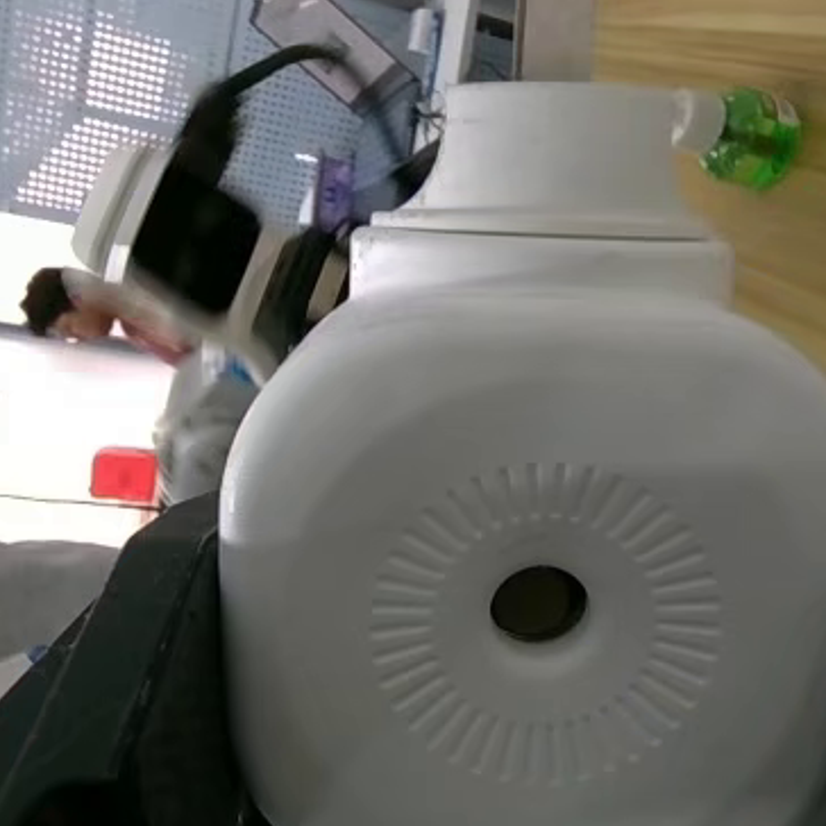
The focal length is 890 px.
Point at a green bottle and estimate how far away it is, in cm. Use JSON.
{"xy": [754, 148], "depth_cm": 40.9}
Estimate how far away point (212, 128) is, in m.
0.26
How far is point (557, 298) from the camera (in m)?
0.07
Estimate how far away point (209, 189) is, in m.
0.25
